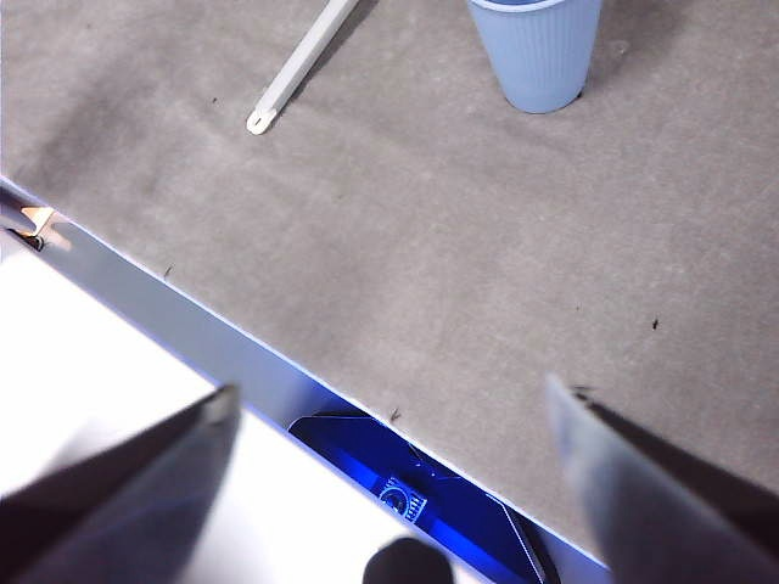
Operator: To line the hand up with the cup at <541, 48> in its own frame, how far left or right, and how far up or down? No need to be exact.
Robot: 8 centimeters to the right, 9 centimeters up
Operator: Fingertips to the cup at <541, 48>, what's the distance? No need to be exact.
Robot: 25 centimeters
